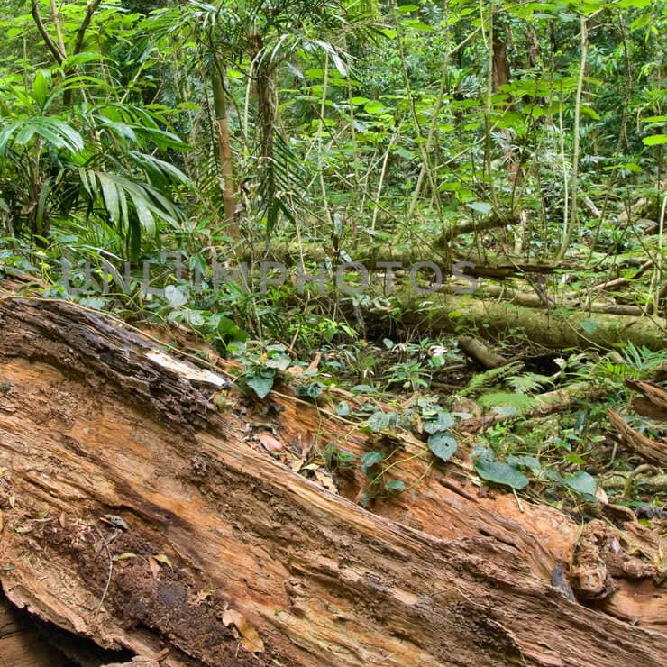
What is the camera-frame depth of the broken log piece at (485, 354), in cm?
549.2
